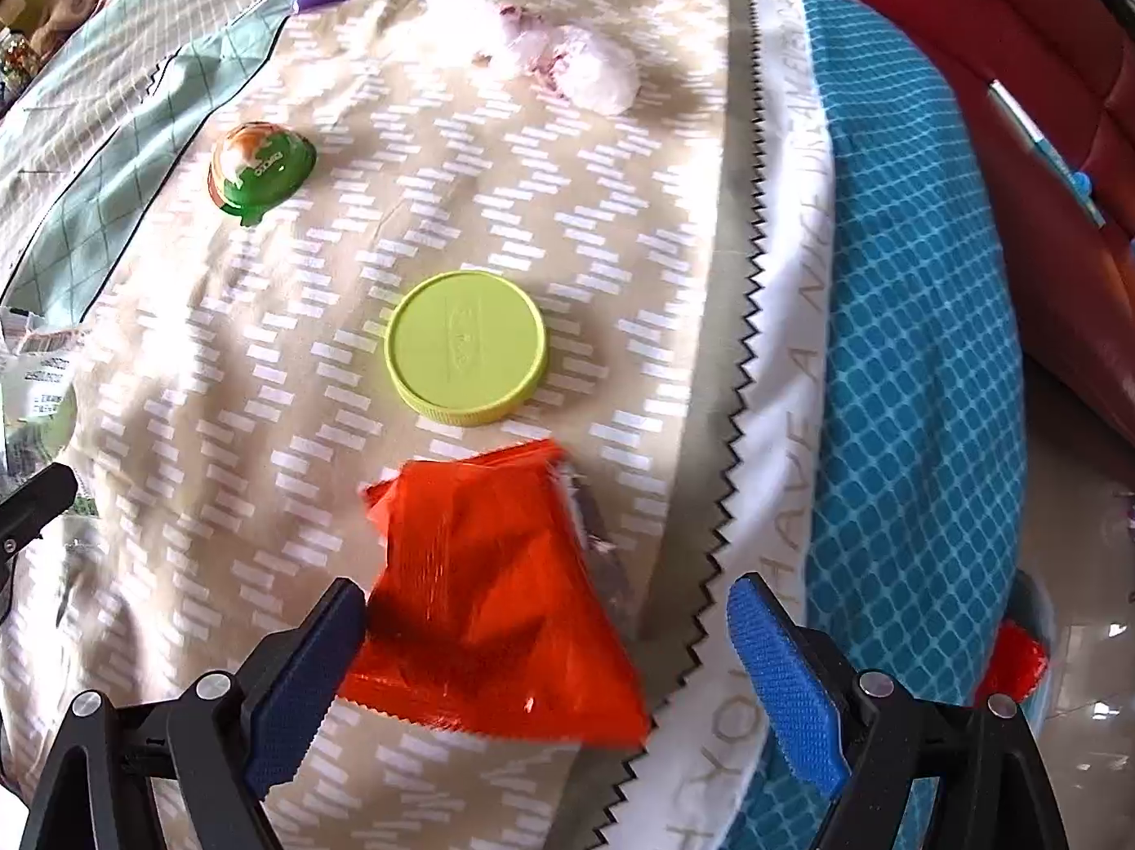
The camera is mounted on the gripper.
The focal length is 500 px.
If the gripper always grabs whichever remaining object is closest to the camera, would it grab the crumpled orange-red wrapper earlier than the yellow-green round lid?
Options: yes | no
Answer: yes
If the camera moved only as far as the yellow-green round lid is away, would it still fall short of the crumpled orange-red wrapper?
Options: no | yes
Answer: no
